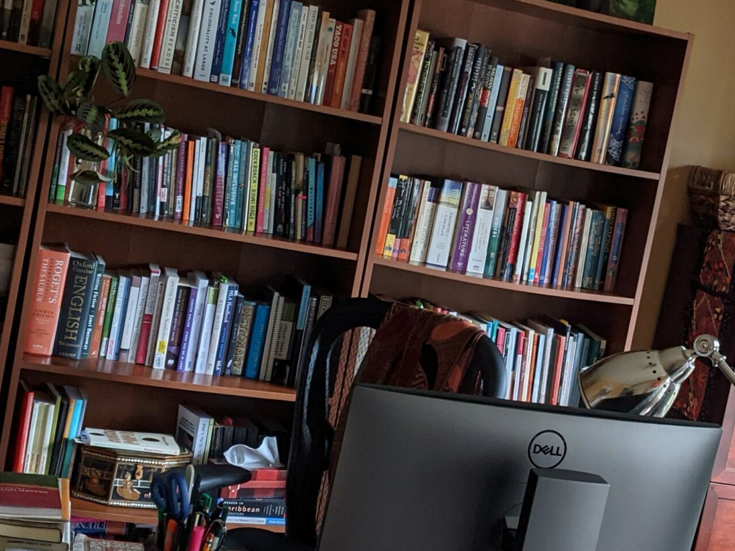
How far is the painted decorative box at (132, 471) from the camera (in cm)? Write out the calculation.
Edges: (76, 449), (190, 461)
Real size across the view ~ 30.2 cm
Apparent size = sqrt((190 - 76)**2 + (461 - 449)**2) = 115 px
Focal length ~ 1200 px
Distance from the camera = focal length * real size / apparent size = 1200 * 30.2 / 115 = 315.1 cm
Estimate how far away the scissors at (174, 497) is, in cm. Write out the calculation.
Edges: (179, 467), (179, 520)
Real size across the view ~ 7.4 cm
Apparent size = 520 - 467 = 53 px
Distance from the camera = focal length * real size / apparent size = 1200 * 7.4 / 53 = 167.5 cm
